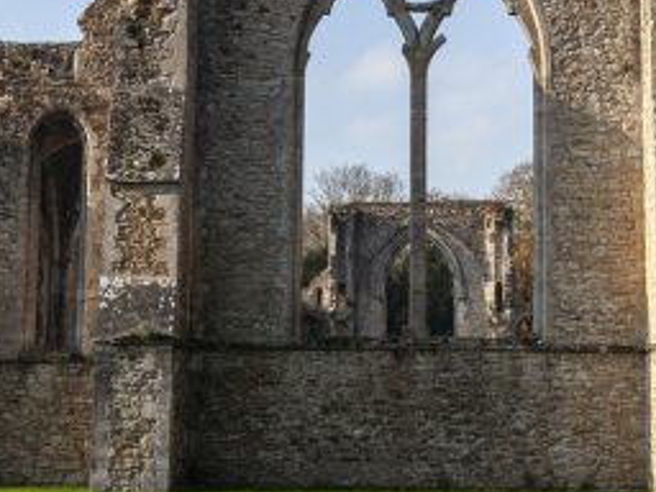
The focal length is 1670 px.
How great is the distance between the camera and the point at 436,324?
46.1 m

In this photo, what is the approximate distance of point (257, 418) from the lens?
18.1 meters

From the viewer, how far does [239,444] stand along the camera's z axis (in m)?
18.1

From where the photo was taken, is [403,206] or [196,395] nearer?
[196,395]

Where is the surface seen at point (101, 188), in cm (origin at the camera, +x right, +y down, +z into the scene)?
(-261, -67, 1948)

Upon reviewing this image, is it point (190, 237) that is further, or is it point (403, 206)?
point (403, 206)

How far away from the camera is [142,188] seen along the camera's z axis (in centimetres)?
1758

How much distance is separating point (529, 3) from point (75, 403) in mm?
6753

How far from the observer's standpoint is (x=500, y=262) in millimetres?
35670

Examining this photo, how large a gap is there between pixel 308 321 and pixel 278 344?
38.9 feet

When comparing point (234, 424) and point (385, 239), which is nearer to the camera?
point (234, 424)

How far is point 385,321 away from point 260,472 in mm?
19625

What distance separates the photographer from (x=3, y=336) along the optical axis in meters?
19.5

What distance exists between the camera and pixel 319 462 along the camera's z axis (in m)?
18.0

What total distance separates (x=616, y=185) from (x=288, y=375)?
13.5 ft

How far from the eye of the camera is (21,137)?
1990cm

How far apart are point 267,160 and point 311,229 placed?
34.9 meters

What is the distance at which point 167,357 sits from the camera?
17.2 m

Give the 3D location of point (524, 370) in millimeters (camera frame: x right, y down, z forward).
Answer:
(2113, 1335, 17896)

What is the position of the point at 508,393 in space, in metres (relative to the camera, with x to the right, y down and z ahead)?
(1.94, 1.58, 17.88)

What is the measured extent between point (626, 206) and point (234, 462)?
16.7 feet
